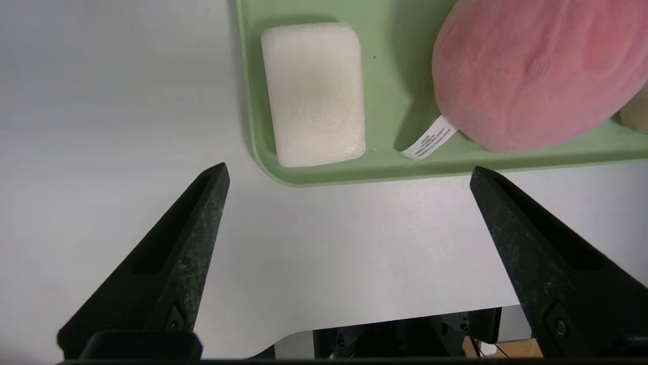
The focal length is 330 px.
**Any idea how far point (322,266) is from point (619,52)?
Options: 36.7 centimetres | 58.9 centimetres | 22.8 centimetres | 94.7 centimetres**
22.8 centimetres

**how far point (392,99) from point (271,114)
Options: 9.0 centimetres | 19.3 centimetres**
9.0 centimetres

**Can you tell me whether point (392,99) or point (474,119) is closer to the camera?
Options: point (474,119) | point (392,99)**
point (474,119)

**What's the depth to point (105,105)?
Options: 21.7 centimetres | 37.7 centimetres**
21.7 centimetres

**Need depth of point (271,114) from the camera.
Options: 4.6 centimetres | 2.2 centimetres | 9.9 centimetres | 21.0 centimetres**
21.0 centimetres

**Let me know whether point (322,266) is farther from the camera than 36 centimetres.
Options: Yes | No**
No

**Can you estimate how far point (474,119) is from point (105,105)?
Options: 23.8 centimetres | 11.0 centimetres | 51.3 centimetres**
23.8 centimetres

